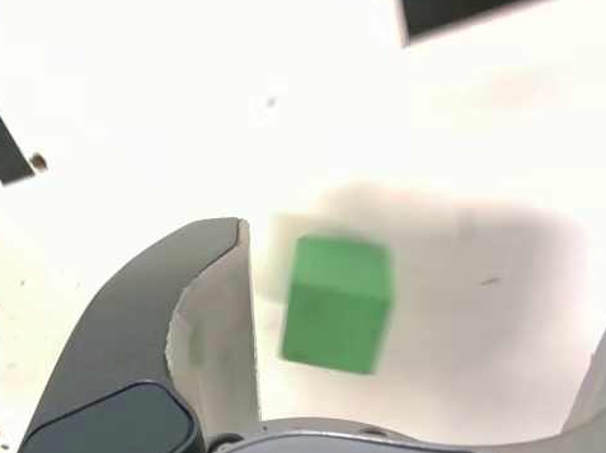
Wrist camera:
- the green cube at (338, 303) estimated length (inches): 2
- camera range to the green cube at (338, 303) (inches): 8
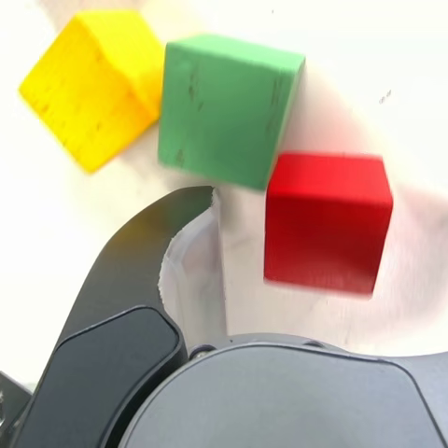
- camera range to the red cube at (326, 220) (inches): 5
